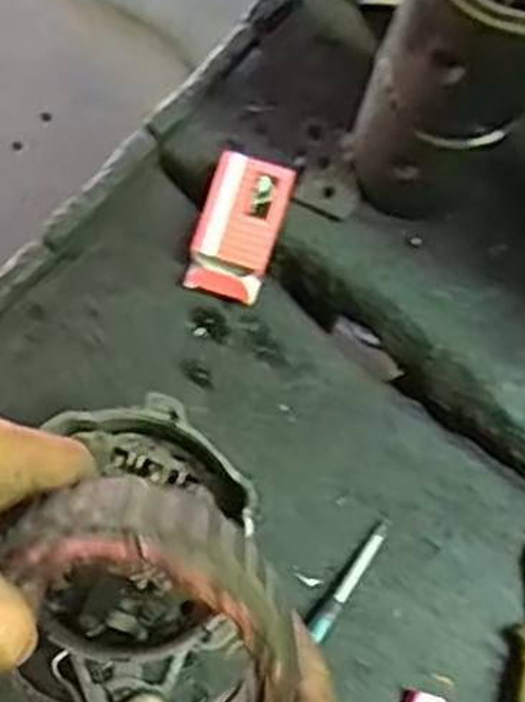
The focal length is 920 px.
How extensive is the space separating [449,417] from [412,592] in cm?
10.8

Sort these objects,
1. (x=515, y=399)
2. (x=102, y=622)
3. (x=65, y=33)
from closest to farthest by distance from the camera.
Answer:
(x=102, y=622) < (x=515, y=399) < (x=65, y=33)

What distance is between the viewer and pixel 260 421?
1.740 feet

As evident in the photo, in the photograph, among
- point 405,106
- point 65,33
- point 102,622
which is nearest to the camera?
point 102,622

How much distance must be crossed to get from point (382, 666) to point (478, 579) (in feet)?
0.239

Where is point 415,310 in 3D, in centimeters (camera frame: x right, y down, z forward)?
(9.0, -2.1, 56.3)

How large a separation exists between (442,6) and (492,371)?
0.210 meters

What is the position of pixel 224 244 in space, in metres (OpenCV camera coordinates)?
(-0.022, -0.058, 0.538)

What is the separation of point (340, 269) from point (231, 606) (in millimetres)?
321

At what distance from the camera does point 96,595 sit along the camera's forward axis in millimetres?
452

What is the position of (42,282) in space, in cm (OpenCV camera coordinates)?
(-12.9, -3.9, 54.6)

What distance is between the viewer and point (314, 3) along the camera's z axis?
23.95 inches

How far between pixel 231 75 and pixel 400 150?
130 mm

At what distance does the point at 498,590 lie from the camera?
0.506 metres

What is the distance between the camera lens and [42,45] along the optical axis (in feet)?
5.243

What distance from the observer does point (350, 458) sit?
529 millimetres

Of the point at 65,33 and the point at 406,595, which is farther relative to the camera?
the point at 65,33

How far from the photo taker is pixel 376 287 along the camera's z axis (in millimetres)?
564

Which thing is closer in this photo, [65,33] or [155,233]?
[155,233]

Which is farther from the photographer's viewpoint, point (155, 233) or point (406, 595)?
point (155, 233)

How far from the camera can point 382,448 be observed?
1.753 ft

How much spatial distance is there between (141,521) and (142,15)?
60.65 inches

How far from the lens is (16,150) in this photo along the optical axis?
5.070ft
